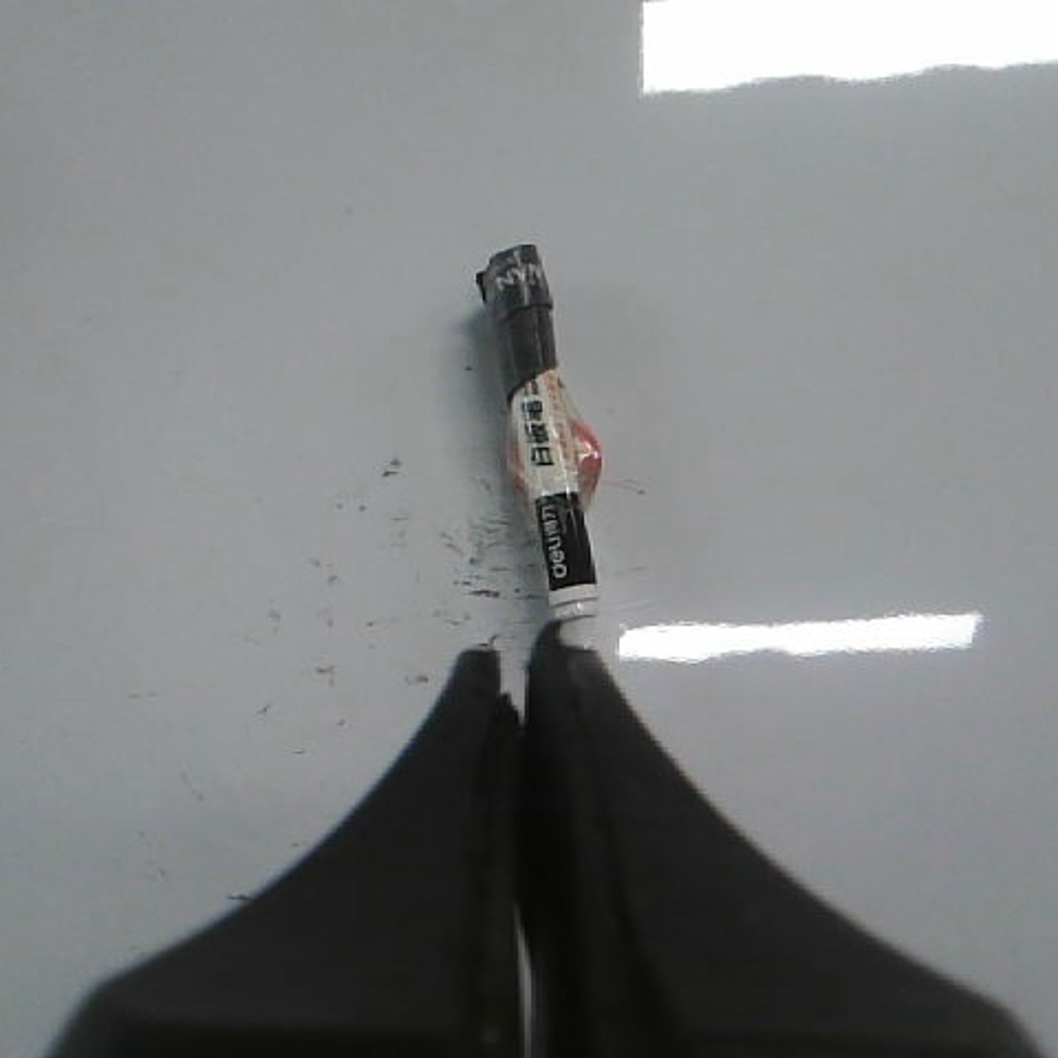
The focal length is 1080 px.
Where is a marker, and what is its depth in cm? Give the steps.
Location: (554, 450)
Edges: (494, 257), (597, 599)
Size in pixels = √((597 − 494)² + (599 − 257)²) = 357 px
True size ≈ 10.9 cm
Distance = focal length × true size / size in pixels = 1080 × 10.9 / 357 = 33.0 cm
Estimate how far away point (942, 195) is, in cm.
36.6
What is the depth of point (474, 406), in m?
0.352
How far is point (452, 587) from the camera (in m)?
0.339
